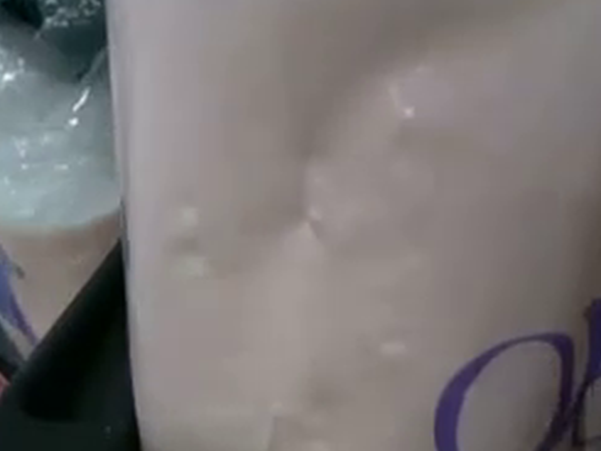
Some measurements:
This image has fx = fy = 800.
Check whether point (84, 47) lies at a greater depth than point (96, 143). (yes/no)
yes
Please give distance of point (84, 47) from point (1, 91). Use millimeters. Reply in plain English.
I'd say 38 millimetres.
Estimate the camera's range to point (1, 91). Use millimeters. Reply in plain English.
It's about 305 millimetres away.
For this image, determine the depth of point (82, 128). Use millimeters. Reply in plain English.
Around 280 millimetres.
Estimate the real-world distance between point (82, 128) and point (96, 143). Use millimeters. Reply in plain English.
That's roughly 7 millimetres.
